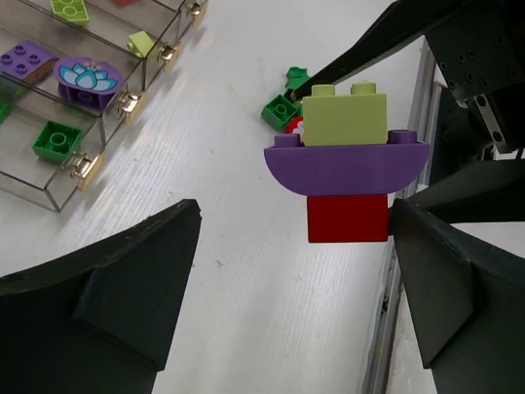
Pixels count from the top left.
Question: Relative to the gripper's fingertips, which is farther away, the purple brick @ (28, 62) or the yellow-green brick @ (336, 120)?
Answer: the purple brick

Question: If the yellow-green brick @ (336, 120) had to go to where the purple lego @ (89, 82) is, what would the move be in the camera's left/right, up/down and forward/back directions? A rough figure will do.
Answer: left 233mm / up 67mm / forward 237mm

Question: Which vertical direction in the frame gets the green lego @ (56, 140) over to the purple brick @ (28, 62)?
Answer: up

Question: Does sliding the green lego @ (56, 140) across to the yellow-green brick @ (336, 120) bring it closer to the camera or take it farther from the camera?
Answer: closer

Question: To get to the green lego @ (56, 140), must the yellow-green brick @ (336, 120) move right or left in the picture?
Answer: left

